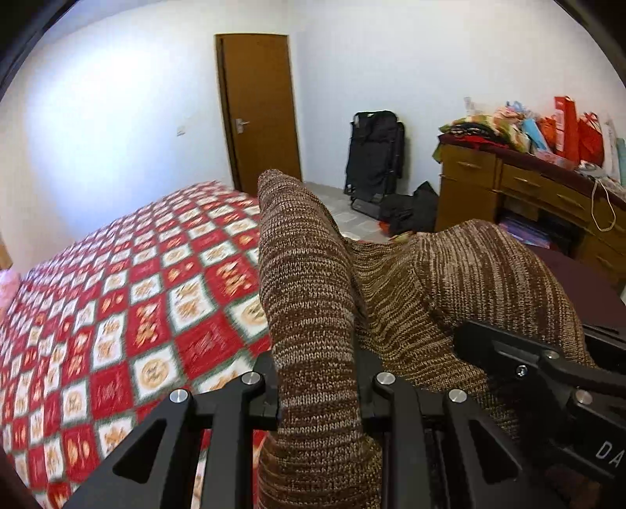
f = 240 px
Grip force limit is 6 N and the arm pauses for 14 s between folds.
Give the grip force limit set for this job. 6 N
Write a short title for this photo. Knitwear handling in a bedroom
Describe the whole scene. A bedroom with white walls is seen past black gripper jaws and a brown knitted item. A bed with a red and white patterned cover is on the left, and a cluttered wooden desk with drawers is on the right. A closed brown door and a black suitcase-like bag are at the back.
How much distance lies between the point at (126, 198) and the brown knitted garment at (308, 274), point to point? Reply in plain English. They're about 2.41 metres apart.
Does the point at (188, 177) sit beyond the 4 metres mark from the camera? No.
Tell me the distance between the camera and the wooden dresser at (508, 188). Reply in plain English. Maybe 0.78 metres.
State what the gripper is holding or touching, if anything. A brown striped knitted garment
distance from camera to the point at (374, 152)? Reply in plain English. Its depth is about 1.76 metres.
